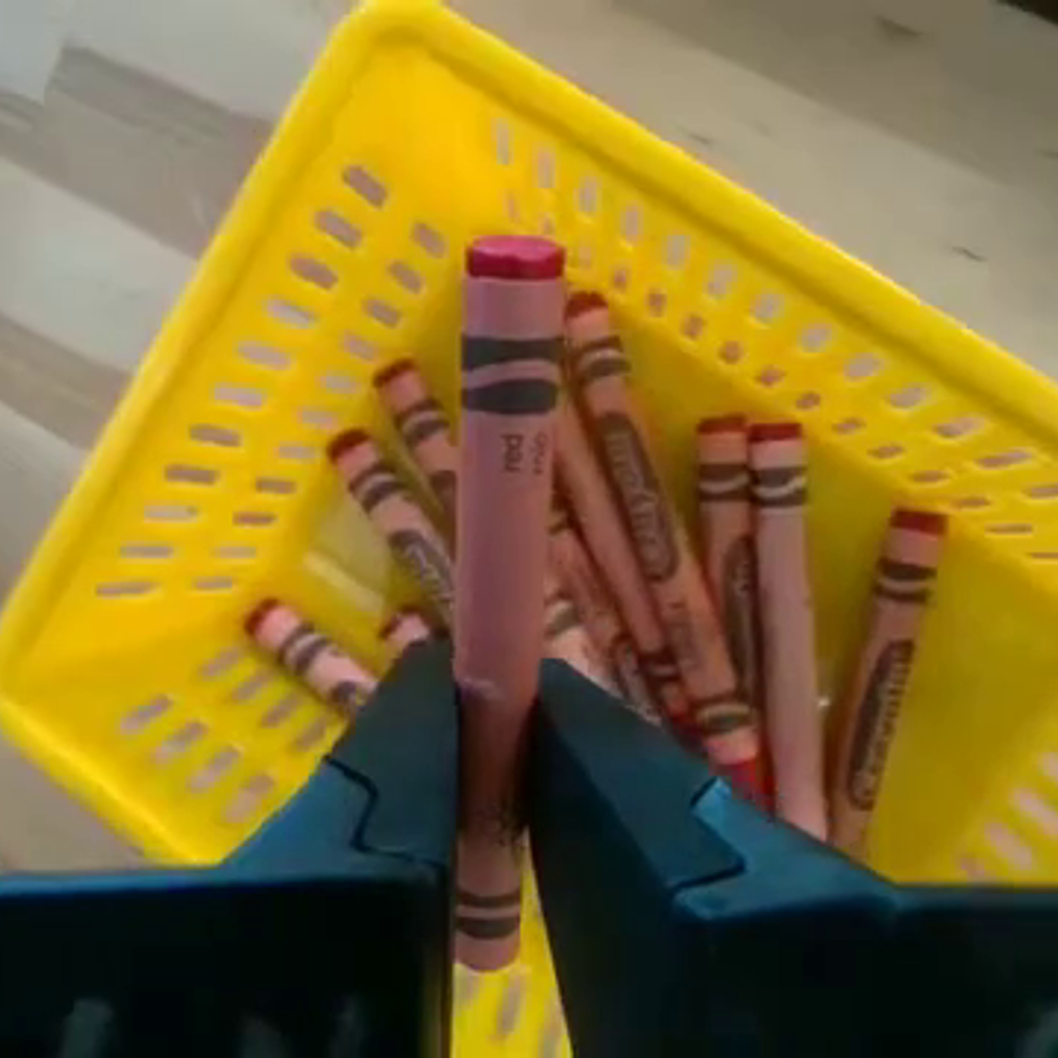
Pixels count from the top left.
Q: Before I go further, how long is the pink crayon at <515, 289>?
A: ~0.070 m
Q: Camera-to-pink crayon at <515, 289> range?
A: ~0.077 m
